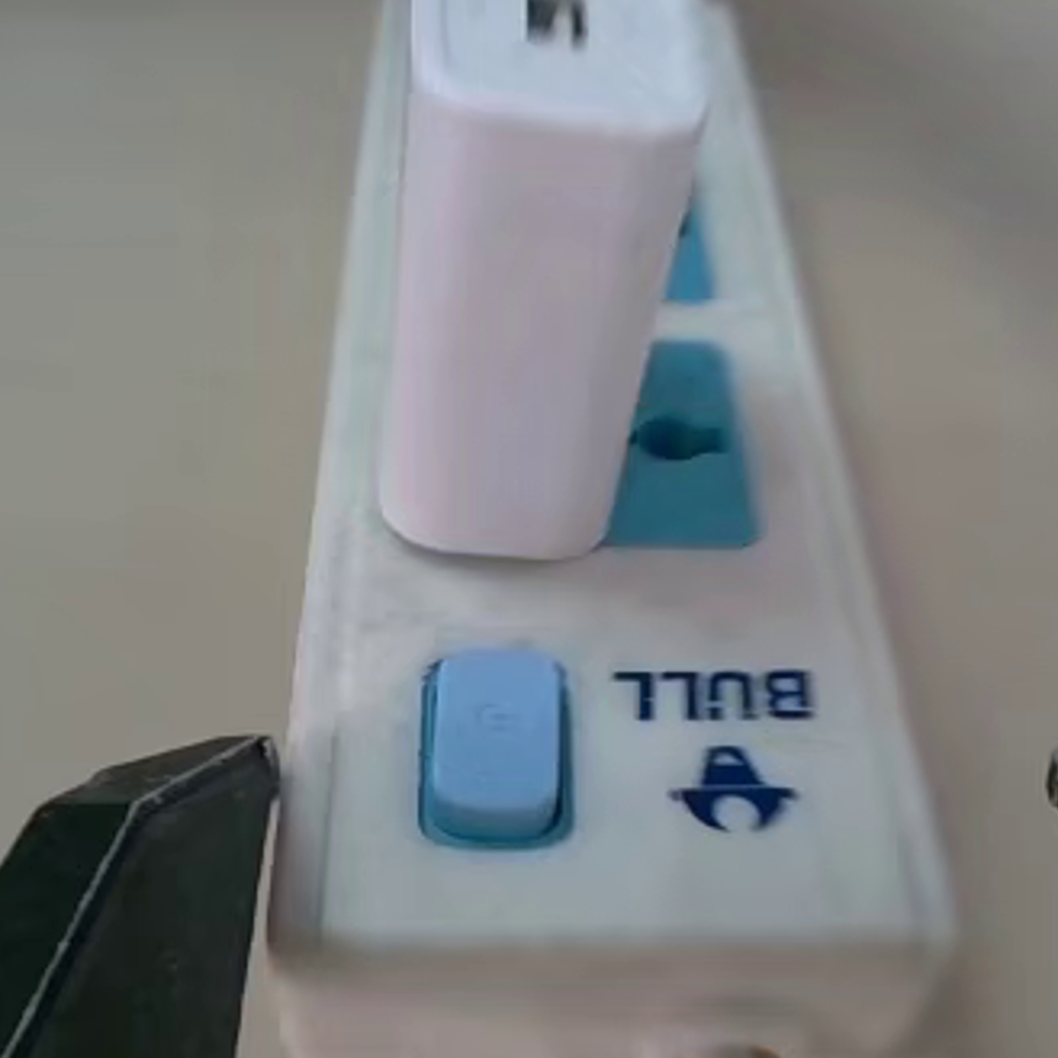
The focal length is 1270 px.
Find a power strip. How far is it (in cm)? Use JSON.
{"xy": [734, 882], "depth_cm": 10.3}
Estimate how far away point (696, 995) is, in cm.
10.3
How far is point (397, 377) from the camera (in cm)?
11.0
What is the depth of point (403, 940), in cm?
9.7
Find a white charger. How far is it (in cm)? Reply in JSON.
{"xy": [557, 104], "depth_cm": 9.1}
